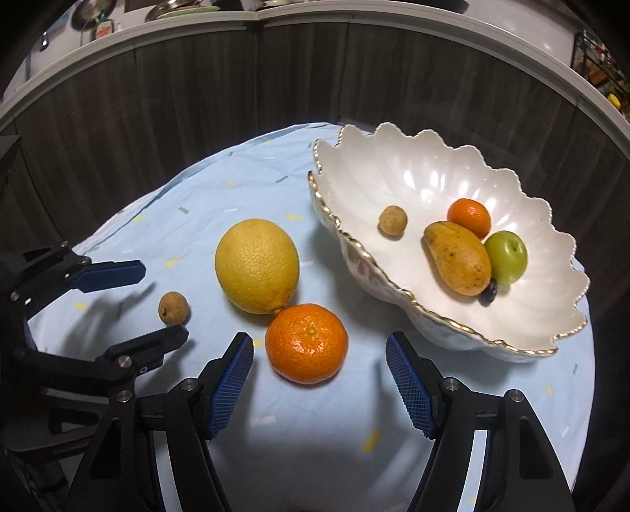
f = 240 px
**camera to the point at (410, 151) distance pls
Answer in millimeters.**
256 mm.

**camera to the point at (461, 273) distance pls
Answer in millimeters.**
155 mm.

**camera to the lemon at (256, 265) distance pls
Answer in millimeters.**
129 mm.

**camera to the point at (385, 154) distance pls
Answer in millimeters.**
250 mm.

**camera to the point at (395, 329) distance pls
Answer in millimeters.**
159 mm.

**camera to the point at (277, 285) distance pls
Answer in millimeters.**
134 mm.

